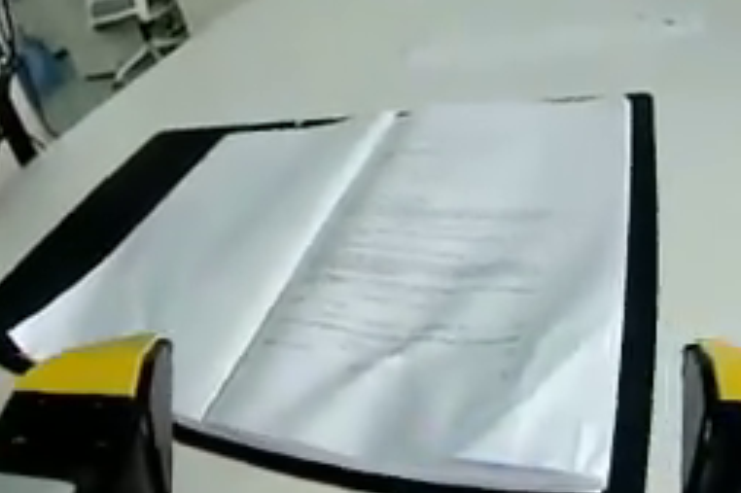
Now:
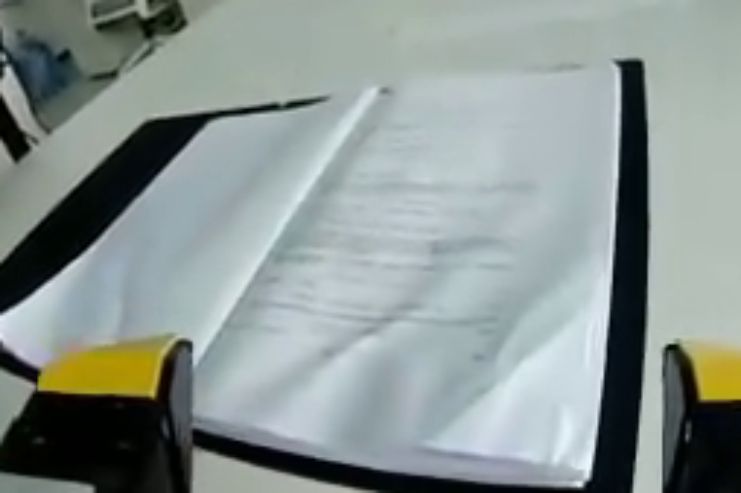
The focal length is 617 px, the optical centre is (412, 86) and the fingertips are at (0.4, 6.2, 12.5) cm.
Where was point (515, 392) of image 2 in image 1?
[540, 407]
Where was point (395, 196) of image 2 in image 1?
[417, 220]
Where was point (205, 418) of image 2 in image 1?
[239, 430]
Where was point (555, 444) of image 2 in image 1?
[578, 454]
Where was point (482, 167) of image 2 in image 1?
[502, 194]
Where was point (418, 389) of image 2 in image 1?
[447, 404]
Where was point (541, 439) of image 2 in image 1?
[565, 449]
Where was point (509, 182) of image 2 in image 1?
[528, 209]
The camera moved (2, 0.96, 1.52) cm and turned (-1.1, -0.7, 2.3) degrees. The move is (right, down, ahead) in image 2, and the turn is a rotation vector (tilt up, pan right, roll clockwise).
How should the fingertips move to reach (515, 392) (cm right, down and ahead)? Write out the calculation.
Match in image 1: (540, 407)
Lens distortion: too large to triangulate
Estimated depth ≈ 20.2 cm
Right of the camera ≈ 3.7 cm
Down from the camera ≈ 11.1 cm
Offset = (right, down, depth) - fingertips = (3.7, 11.1, 20.2) - (0.4, 6.2, 12.5) = (3.3, 4.9, 7.7) cm
Is that point where the fingertips would close? no
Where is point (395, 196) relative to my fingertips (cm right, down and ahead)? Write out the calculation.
Match in image 1: (417, 220)
Lens distortion: small
Without the rotation = (417, 220) rotated by (1.1, 0.7, -2.3) degrees = (430, 207)
Parallax in x = 430 - 395 = 35 px
Pixels from centre = 430 - 412 = 18 px
Depth = (focal length · move right - pixels from centre · move ahead) / parallax = (617 · 2 - 18 · 1.52) / 35 = (1234 - 27.36) / 35 = 1206.64 / 35 = 34.5 cm
Right of the camera = (x - centre x) · depth / focal length = (395 - 412) · 34.5 / 617 = -1.0 cm
Down from the camera = (y - centre y) · depth / focal length = (196 - 86) · 34.5 / 617 = 6.2 cm
Offset = (right, down, depth) - fingertips = (-1.0, 6.2, 34.5) - (0.4, 6.2, 12.5) = (-1.4, 0.0, 22.0) cm
Is that point where the fingertips would close? no
